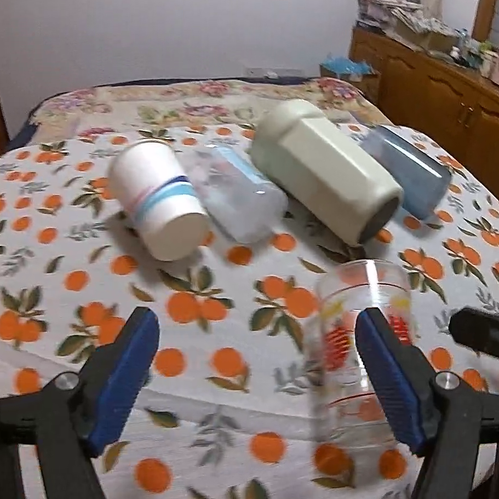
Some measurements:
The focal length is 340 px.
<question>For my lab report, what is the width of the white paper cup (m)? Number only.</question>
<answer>0.053</answer>
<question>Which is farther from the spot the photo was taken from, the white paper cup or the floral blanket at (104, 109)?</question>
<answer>floral blanket</answer>
